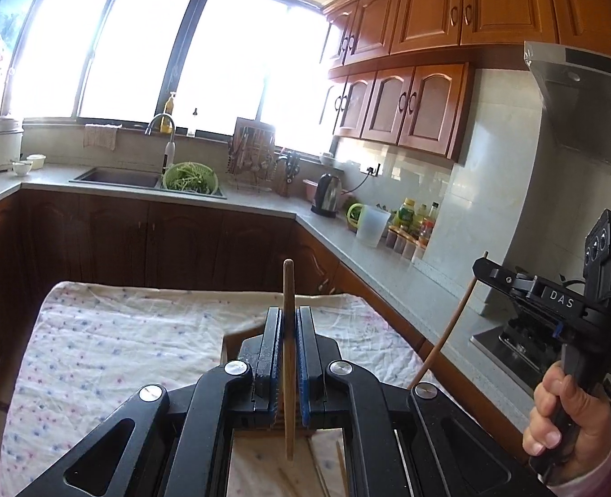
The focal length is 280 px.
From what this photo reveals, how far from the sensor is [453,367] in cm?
55.5

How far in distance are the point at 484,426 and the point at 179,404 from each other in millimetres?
675

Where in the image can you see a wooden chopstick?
(289, 390)

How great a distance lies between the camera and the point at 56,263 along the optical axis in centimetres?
95.7

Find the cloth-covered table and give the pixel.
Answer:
(120,345)

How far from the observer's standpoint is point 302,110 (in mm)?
1921

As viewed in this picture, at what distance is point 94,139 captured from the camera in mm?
1228

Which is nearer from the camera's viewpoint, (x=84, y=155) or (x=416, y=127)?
(x=416, y=127)

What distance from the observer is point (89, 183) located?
0.964 metres

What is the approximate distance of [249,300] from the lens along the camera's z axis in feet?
2.009

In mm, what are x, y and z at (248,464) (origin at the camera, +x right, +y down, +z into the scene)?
(-68, 282, 275)

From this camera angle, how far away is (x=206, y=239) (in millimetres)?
1271

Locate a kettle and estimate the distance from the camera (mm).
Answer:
[326,194], 1493 mm

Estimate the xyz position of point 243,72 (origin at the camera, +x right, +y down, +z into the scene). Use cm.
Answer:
(-41.9, -124.0, 164.0)

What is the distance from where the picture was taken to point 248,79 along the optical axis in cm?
167.6

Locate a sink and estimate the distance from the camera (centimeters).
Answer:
(120, 177), 126.5 centimeters

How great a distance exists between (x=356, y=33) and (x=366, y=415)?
178.2 centimetres

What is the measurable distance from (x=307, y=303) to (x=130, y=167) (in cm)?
144.1

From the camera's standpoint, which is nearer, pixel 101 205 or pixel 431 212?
pixel 101 205

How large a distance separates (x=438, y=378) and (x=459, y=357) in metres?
0.087

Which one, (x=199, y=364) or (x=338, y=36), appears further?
(x=338, y=36)

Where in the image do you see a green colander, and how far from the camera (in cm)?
[189, 178], 136.3 cm
